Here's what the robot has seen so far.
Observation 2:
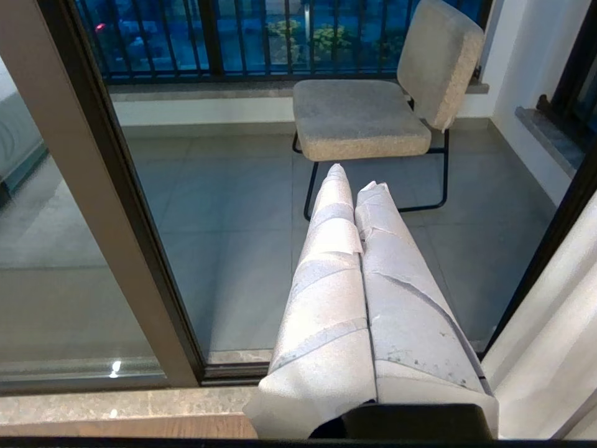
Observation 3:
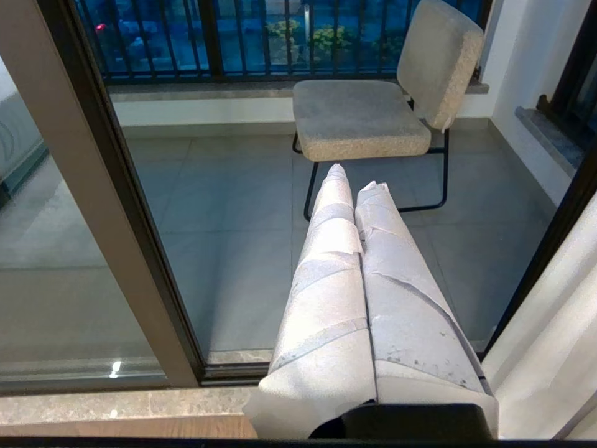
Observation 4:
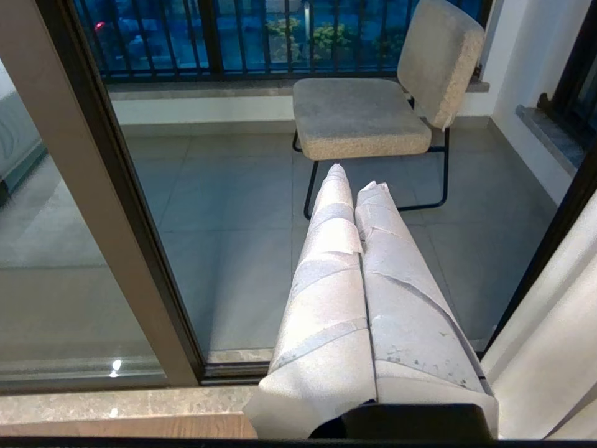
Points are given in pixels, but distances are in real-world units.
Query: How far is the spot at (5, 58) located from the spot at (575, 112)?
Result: 1.92 m
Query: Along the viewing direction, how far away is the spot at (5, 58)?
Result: 0.52 m
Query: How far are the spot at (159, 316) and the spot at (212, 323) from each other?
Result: 0.48 m
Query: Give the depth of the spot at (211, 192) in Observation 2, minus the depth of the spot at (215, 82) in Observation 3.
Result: -0.33 m
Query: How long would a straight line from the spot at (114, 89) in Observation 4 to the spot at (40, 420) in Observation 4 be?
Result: 1.63 m
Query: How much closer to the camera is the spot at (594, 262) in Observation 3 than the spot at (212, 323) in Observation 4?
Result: 0.72 m
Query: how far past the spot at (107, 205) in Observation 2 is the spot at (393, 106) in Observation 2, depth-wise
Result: 1.00 m
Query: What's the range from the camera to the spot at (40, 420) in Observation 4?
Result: 1.10 m
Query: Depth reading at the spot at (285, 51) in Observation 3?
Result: 2.14 m
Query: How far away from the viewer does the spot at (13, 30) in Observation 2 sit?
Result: 0.50 m
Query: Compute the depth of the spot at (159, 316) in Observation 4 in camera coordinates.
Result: 0.91 m
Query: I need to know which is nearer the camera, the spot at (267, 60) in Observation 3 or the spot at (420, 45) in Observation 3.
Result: The spot at (420, 45) in Observation 3
